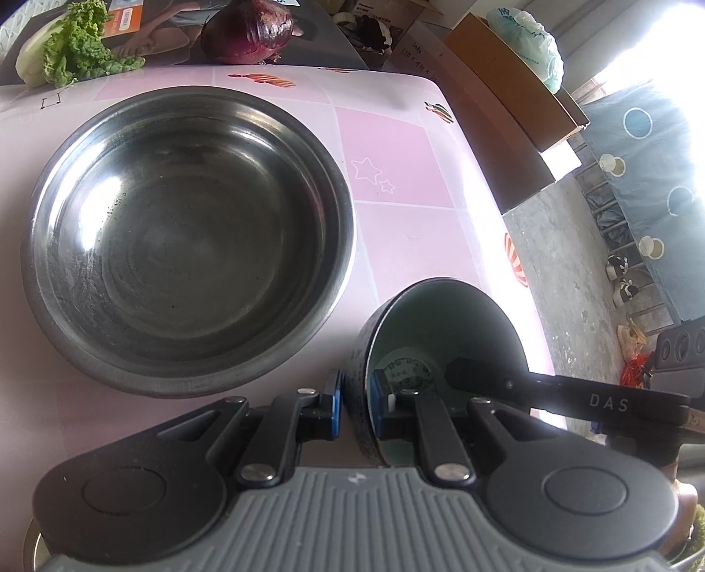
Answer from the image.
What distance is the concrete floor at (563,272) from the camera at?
128.6 cm
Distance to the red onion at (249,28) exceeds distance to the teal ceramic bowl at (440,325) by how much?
5.0 cm
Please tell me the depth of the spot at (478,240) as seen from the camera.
27.9 cm
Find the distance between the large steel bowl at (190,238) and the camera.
16.5 cm
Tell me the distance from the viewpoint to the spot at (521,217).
123.5 cm
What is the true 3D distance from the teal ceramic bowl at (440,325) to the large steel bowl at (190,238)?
15.1 cm
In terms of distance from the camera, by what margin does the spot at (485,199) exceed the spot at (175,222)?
15.1 cm
